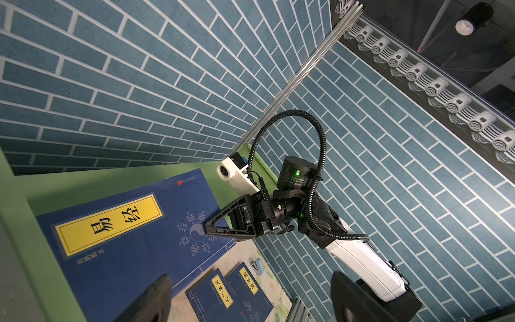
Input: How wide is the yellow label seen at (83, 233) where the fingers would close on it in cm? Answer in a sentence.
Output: Width-wise, the yellow label seen at (83, 233) comes in at 2.9 centimetres.
